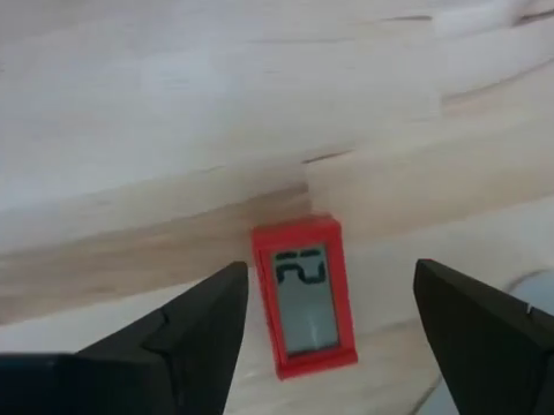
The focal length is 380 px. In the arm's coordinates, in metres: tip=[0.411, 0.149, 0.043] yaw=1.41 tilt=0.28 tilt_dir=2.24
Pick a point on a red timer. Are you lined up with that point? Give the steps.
Red timer: pixel (298, 249)
Spot straight below the gripper: (313, 248)
Error right in the image ≈ -0.005 m
Error up in the image ≈ 0.000 m
Image right, in the arm's axes = (cos(yaw), sin(yaw)) = (cos(1.41), sin(1.41)) = (0.160, 0.987)
Image up, in the arm's axes = (-sin(yaw), cos(yaw)) = (-0.987, 0.160)
Move = error right * image right + error up * image up = -0.005 * (0.160, 0.987) + 0.000 * (-0.987, 0.160) = (-0.001, -0.005) m
Goal = tip + move = (0.411, 0.149) + (-0.001, -0.005) = (0.410, 0.144) m
Distance to move = sqrt((-0.001)^2 + (-0.005)^2) = 0.005 m
Lined up (within 0.02 m)? 0.005 < 0.02, so yes
